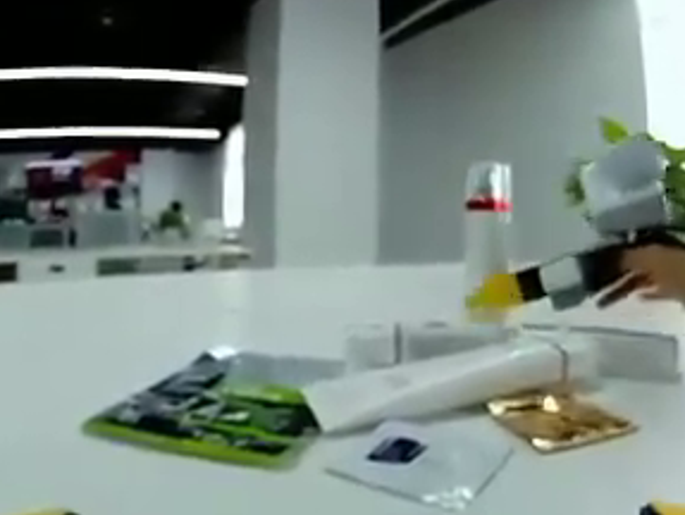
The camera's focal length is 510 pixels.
(1) Say how far point <254, 497> is from point <416, 289>. (Unit: feet) Round it.
Solution: Approximately 2 ft.
(2) Point <626, 20> and point <473, 36>: distance, in feet? Round it.
Solution: Approximately 4 ft.
(3) Estimate the distance from the camera to point <626, 20>. (Unit: feet) Round it.
Solution: Approximately 8 ft.
(4) What's the depth of point <211, 389> in this frame, in feet? Round it.
Solution: Approximately 1 ft.
(5) closest to cam between point <363, 165> and point <416, 289>?
Solution: Point <416, 289>.
